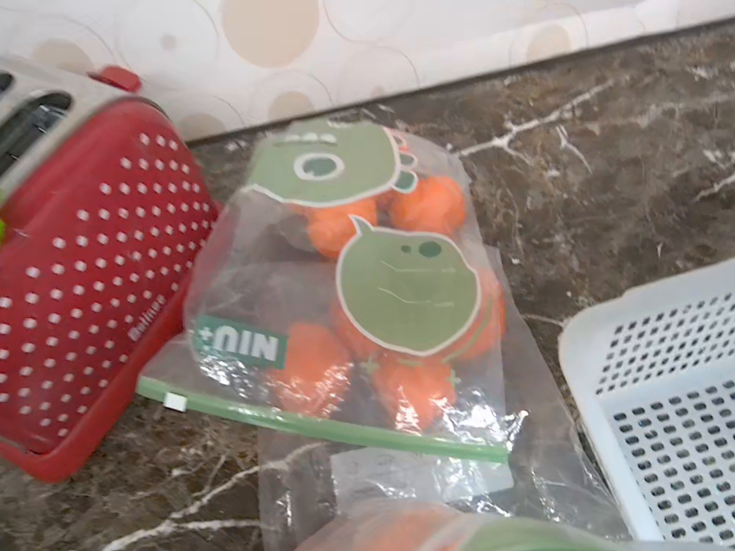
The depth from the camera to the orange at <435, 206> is 449 mm.
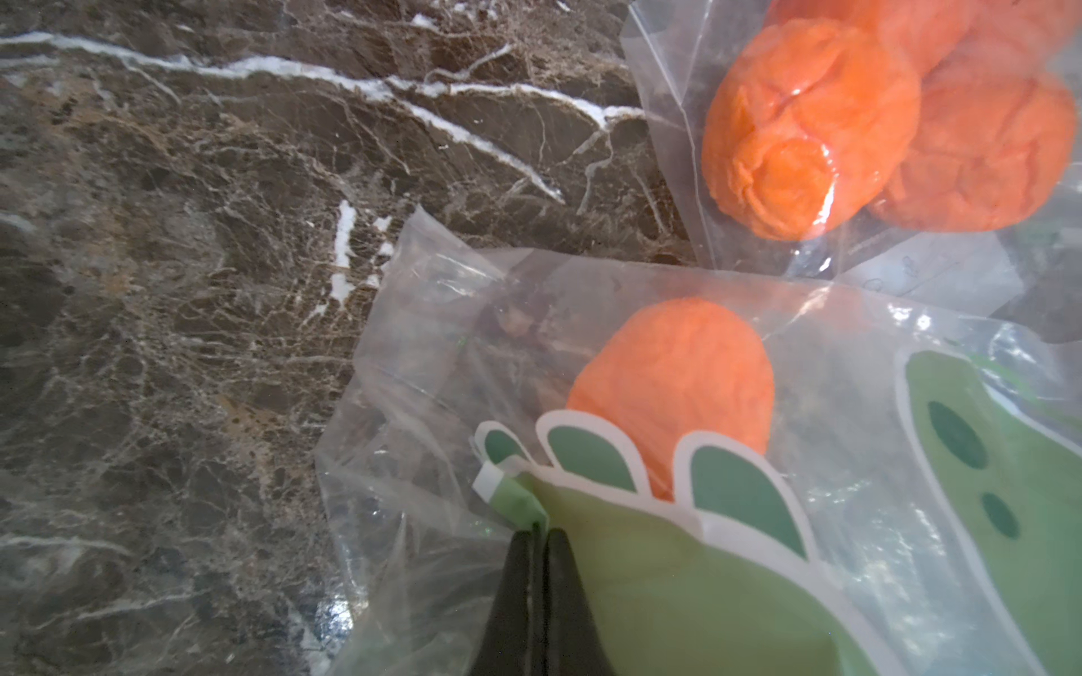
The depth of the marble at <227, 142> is 149 mm.
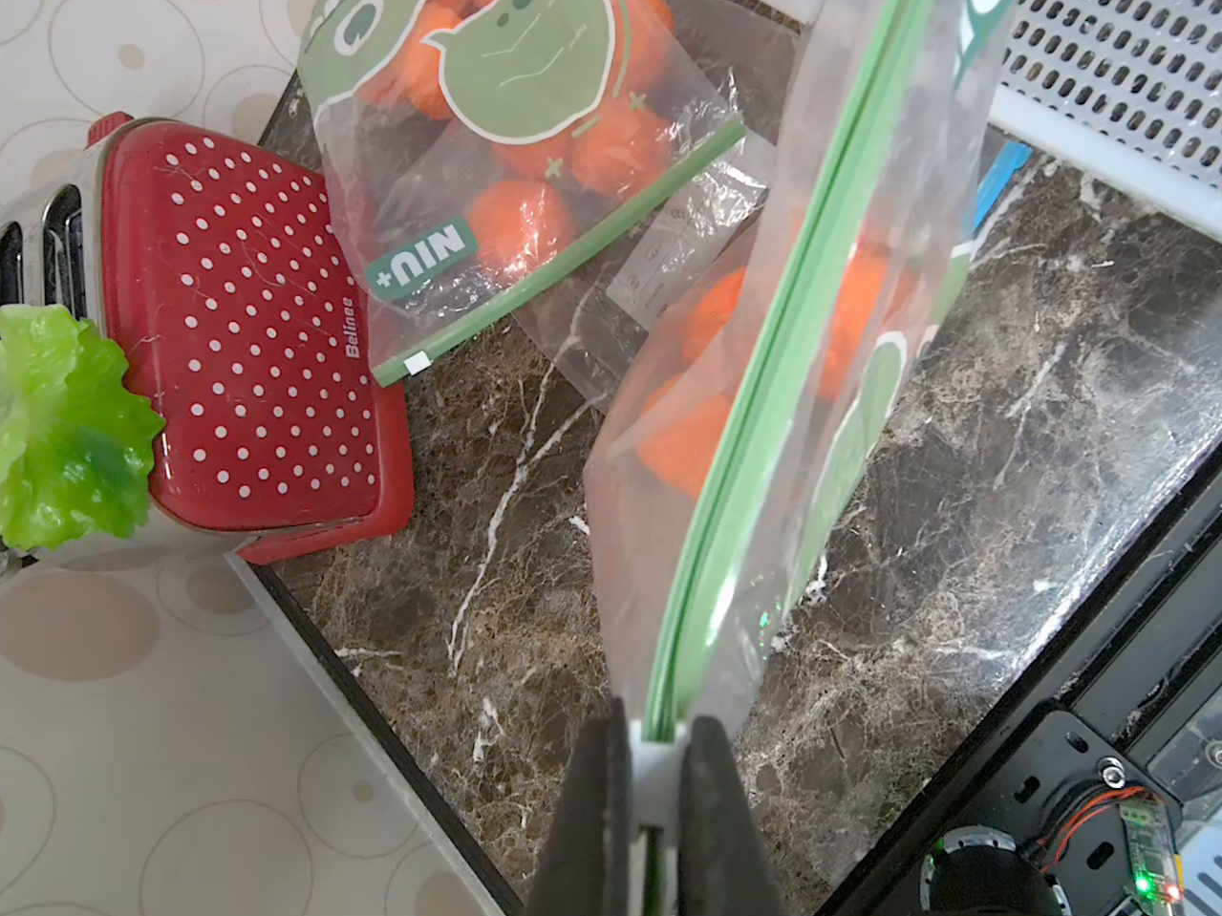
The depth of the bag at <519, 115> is 383 mm.
